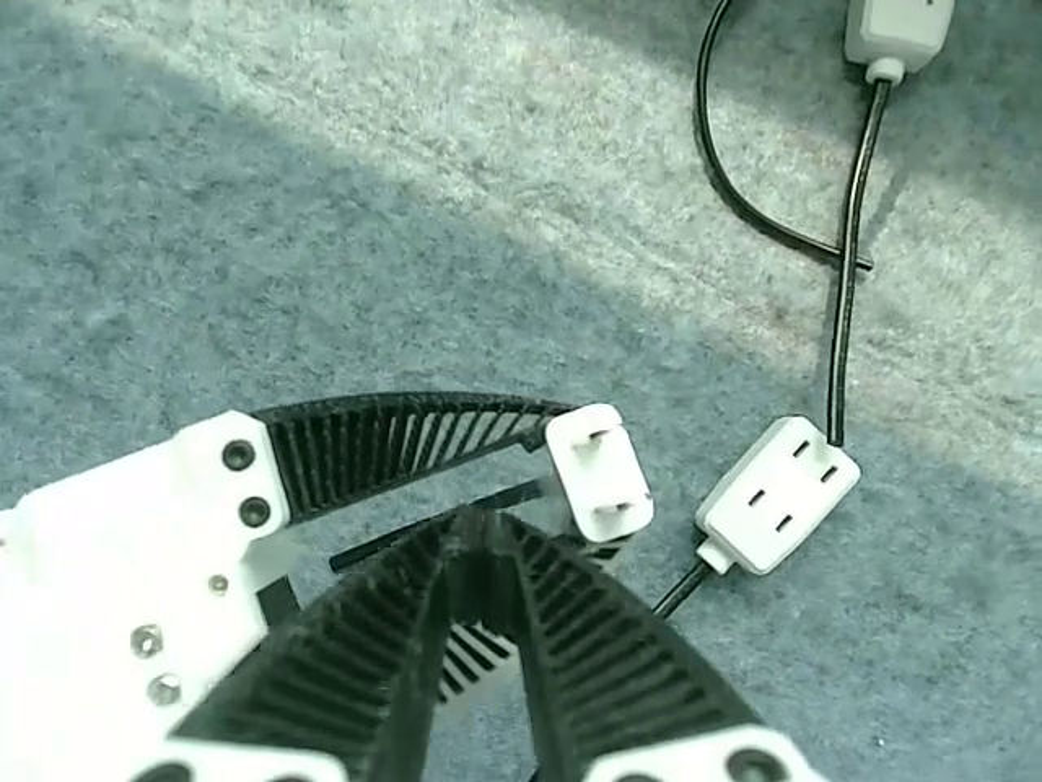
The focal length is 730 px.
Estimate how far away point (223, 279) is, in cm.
25.8
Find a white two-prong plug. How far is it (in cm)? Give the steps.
Position in the image: (599, 473)
Edges: (576, 409), (622, 536)
Size in pixels = √((622 − 576)² + (536 − 409)²) = 135 px
True size ≈ 2.6 cm
Depth = focal length × true size ÷ size in pixels = 730 × 2.6 ÷ 135 = 14.1 cm
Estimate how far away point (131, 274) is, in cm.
25.8
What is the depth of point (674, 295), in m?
0.258
